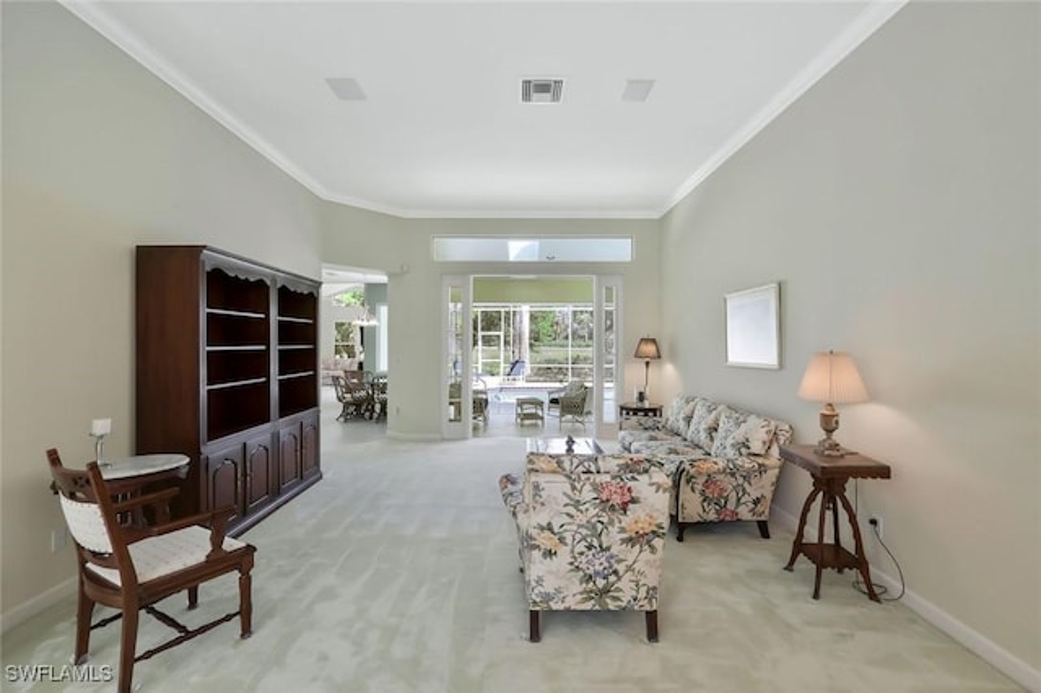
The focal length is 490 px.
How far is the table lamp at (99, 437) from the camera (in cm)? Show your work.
Edges: (104, 417), (99, 465)
True size ≈ 26.6 cm
Size in the image = √((104 - 99)² + (465 - 417)²) = 48 px
Depth = focal length · true size / size in the image = 490 · 26.6 / 48 = 271.5 cm
